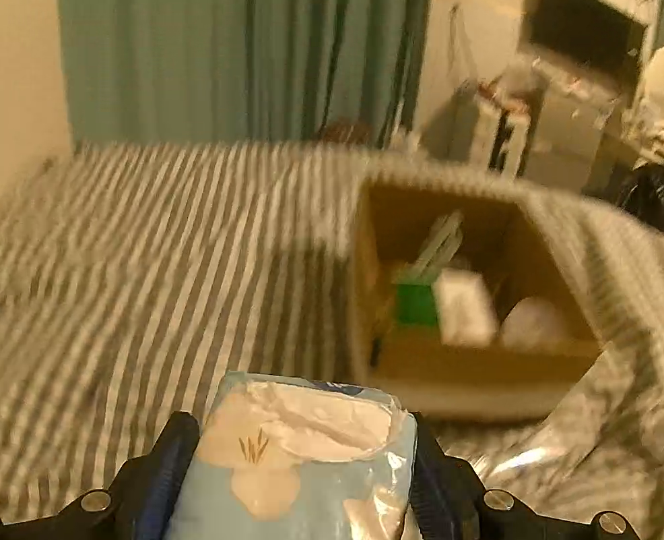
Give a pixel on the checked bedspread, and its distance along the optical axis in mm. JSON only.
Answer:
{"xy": [76, 312], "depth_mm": 342}

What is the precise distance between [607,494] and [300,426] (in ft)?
1.046

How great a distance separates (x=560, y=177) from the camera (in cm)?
184.6

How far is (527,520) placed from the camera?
66 mm

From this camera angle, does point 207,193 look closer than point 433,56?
Yes

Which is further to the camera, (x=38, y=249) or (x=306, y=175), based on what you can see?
(x=306, y=175)

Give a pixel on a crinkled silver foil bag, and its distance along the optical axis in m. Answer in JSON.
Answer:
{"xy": [568, 454], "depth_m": 0.302}

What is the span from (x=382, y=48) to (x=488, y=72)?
586mm

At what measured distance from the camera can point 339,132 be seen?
222.6 cm

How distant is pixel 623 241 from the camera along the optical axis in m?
0.558

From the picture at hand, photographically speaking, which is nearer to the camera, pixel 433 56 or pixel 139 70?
pixel 139 70

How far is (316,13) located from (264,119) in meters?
0.692

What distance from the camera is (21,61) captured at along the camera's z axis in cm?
44.5

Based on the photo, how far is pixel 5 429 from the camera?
9.17 inches

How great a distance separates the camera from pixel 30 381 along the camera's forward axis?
0.885 ft

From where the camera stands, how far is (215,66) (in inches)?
61.07

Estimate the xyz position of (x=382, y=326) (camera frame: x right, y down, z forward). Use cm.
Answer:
(3.2, 3.5, 25.8)

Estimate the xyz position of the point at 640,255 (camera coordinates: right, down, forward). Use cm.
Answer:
(50.7, -3.9, 54.3)

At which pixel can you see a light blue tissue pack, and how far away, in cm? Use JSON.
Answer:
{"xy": [285, 534], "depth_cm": 7.1}

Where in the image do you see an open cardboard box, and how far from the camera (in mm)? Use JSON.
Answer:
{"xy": [473, 386], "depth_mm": 279}

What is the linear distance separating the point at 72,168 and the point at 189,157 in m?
0.197
